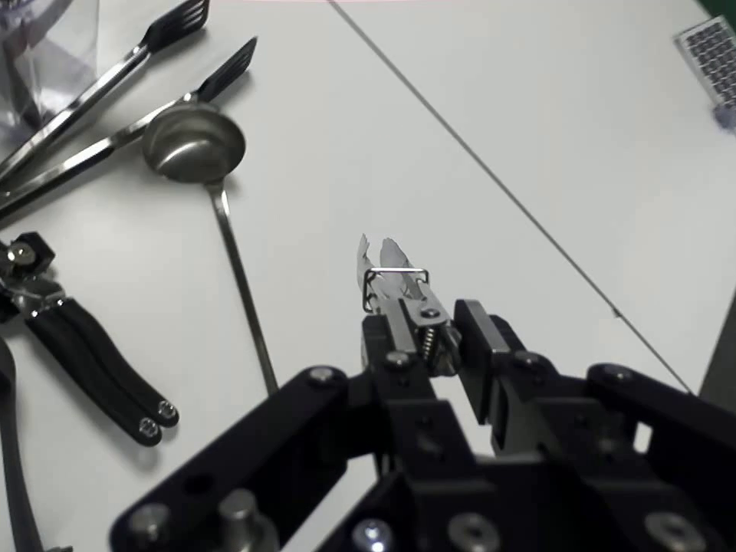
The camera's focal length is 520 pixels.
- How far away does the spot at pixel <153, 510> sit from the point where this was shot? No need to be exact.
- About 8 cm from the camera.
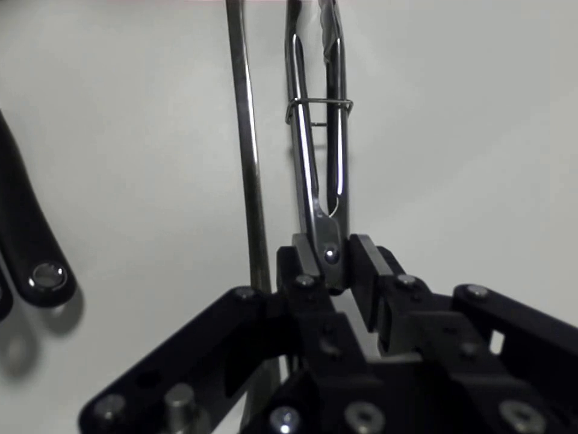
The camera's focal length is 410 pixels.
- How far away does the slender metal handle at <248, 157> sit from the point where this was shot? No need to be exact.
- About 21 cm from the camera.
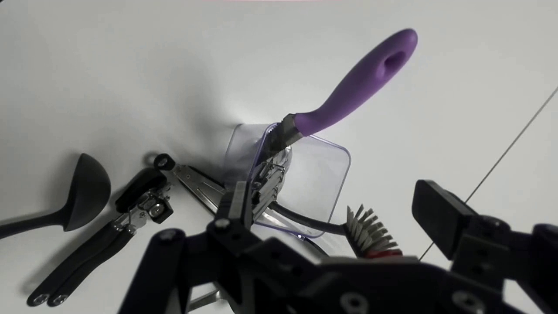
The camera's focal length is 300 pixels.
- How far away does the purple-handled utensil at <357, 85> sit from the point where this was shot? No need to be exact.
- About 22 cm from the camera.
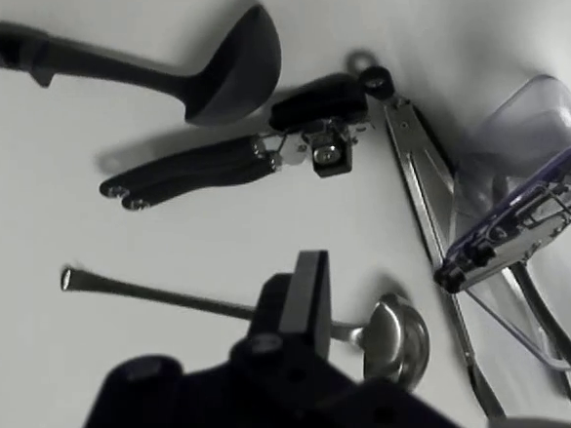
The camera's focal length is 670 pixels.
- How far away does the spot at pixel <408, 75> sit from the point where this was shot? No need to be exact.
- About 47 cm from the camera.
